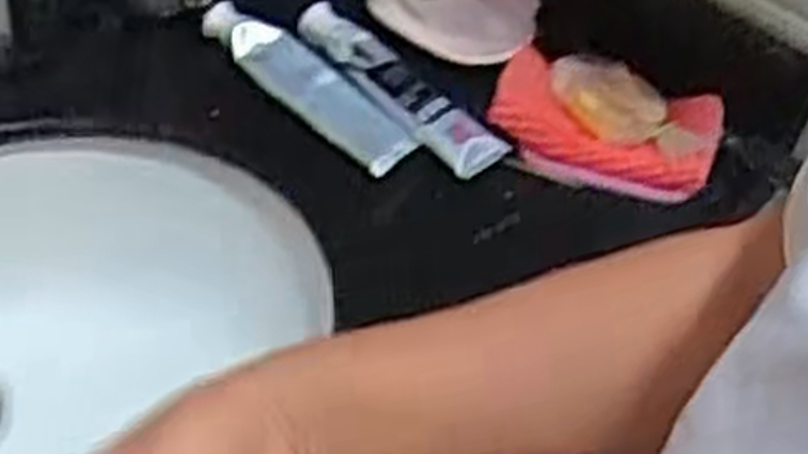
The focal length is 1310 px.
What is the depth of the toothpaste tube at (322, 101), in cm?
92.0
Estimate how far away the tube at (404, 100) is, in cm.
92.4
